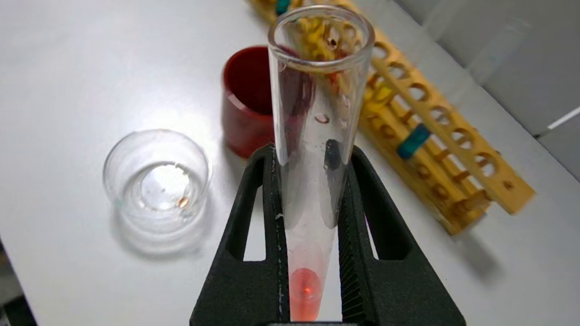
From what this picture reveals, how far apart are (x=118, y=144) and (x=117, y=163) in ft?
0.059

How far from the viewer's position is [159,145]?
338mm

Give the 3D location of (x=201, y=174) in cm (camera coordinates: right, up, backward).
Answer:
(-8.8, -1.1, -34.3)

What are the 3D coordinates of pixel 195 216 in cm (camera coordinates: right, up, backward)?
(-8.8, -5.0, -32.1)

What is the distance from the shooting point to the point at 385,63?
1.140ft

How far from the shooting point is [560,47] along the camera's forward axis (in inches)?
16.16

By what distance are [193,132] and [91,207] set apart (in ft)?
0.394

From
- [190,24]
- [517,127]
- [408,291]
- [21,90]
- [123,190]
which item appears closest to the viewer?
[408,291]

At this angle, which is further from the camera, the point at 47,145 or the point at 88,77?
the point at 88,77

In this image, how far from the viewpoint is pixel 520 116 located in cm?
48.1

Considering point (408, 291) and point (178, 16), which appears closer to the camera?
point (408, 291)

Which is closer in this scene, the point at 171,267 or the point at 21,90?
the point at 171,267

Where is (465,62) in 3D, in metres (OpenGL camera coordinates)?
(0.251, 0.144, -0.507)

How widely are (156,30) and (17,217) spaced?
253 millimetres

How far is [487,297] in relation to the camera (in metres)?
0.357

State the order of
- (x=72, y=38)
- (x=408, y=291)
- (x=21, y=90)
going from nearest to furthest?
1. (x=408, y=291)
2. (x=21, y=90)
3. (x=72, y=38)

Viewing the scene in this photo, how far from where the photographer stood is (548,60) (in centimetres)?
42.6

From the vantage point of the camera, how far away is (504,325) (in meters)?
0.347

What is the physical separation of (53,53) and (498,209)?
20.73 inches

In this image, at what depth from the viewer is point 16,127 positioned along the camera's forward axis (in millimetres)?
316

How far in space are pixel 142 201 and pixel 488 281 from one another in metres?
0.357

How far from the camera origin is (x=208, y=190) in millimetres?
338

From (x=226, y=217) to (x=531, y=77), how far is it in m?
0.416
